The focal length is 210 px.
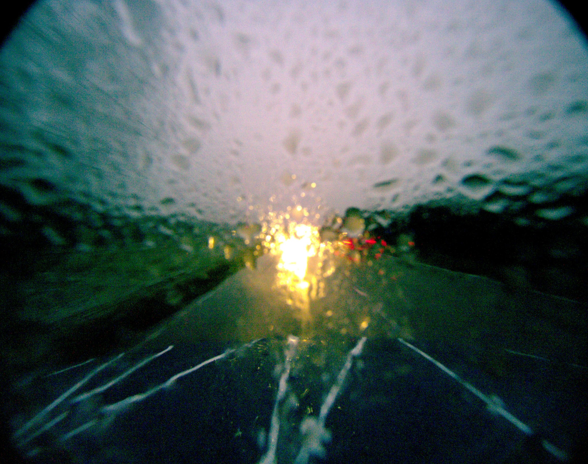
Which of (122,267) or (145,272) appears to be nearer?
(145,272)

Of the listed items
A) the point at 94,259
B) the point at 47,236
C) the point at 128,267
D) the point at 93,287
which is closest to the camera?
the point at 47,236

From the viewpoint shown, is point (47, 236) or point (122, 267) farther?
point (122, 267)

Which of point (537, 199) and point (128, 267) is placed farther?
point (128, 267)

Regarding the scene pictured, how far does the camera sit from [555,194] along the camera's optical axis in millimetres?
9322

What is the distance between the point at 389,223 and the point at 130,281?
97.2 feet

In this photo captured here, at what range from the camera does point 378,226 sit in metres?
24.6

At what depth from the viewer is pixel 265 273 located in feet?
28.3

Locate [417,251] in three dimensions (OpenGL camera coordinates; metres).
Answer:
(10.35, -1.42, -17.47)

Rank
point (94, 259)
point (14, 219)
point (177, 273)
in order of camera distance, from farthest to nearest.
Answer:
point (94, 259) > point (177, 273) > point (14, 219)

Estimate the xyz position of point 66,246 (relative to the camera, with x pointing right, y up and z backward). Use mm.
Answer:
(-7254, -381, -6541)

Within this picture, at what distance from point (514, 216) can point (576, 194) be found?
2.86 m

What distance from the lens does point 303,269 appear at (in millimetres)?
9296

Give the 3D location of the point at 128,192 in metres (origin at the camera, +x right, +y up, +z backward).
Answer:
(-6.76, 1.71, -8.36)

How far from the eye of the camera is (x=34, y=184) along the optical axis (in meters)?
5.47

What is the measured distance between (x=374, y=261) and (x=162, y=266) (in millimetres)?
33399

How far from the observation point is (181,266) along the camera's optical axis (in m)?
32.4

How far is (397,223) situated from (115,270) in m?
39.5

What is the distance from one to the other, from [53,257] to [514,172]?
22.6 metres

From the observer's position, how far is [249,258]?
45.3 ft

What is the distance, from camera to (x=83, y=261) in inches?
1647

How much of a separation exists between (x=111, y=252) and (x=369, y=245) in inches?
3042

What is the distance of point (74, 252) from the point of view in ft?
196
